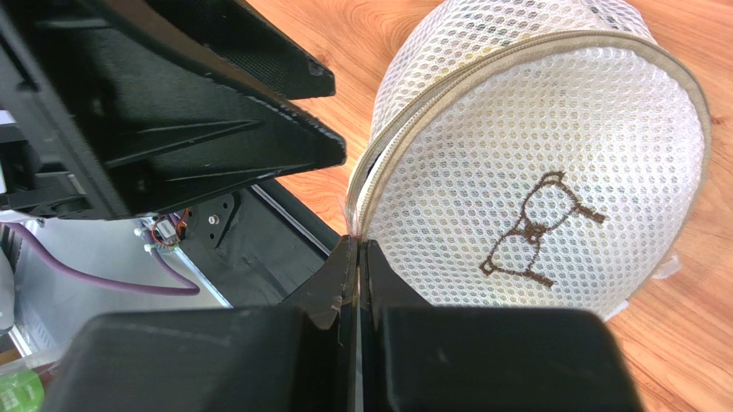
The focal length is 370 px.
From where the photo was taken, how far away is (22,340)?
668 mm

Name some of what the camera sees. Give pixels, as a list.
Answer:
- mesh bag (534, 171)

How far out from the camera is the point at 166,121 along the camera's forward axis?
0.119m

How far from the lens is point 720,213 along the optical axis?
0.203 m

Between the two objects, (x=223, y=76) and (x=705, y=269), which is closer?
(x=223, y=76)

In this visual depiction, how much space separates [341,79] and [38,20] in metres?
0.237

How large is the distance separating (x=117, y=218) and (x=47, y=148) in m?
0.028

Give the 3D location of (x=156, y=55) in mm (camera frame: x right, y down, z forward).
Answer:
(-57, -42, 102)

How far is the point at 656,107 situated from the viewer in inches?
5.96

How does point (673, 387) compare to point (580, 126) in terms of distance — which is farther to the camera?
point (673, 387)

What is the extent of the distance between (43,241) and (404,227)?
699 millimetres

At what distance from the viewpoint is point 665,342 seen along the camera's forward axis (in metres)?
0.220

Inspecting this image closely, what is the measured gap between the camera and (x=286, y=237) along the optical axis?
353 millimetres

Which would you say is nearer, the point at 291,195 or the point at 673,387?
the point at 673,387

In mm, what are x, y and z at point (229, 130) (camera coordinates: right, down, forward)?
(-44, -25, 124)

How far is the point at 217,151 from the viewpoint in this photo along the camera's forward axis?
0.130 meters

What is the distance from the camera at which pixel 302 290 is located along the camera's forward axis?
9.3cm

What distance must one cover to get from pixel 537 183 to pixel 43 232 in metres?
0.739
